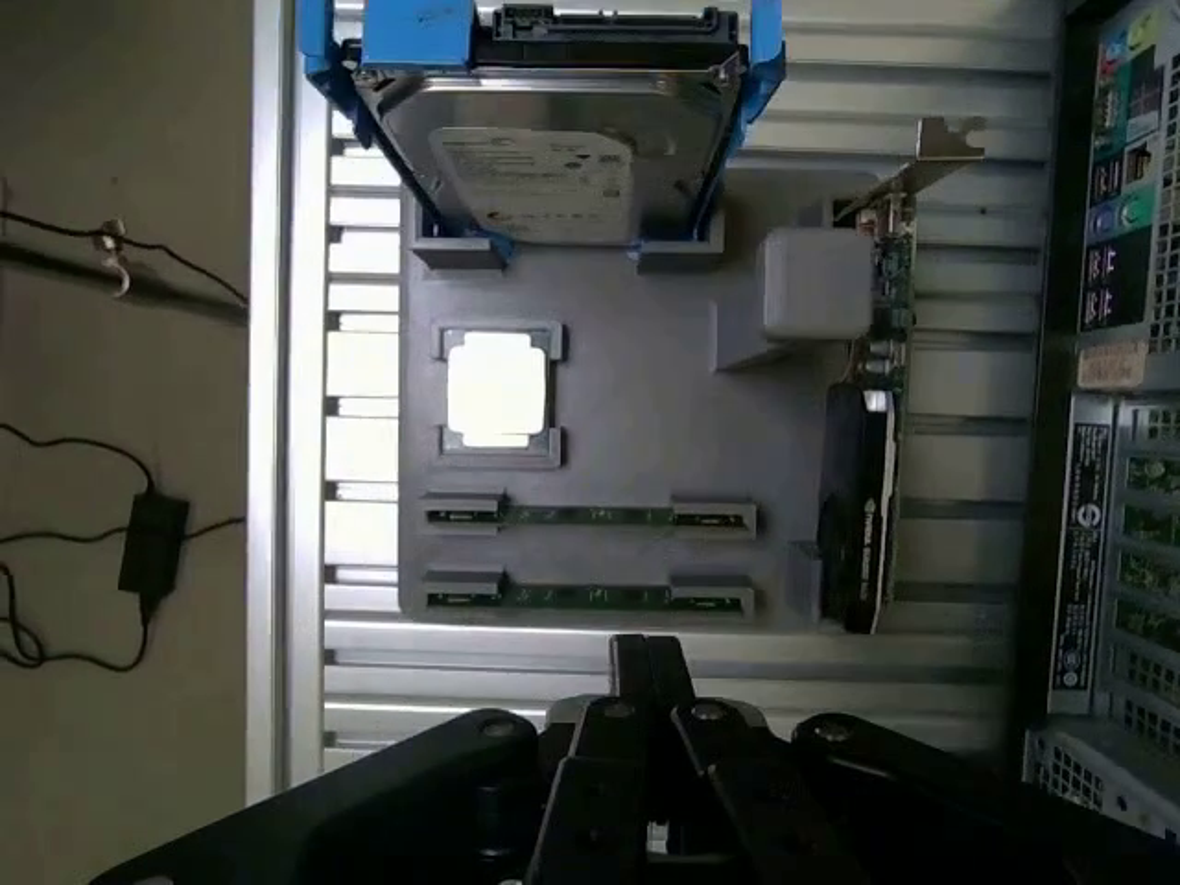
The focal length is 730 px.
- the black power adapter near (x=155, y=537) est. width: 8.7 centimetres.
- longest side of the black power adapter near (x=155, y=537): 20.0 centimetres.
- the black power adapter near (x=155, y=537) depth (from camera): 116.0 centimetres.
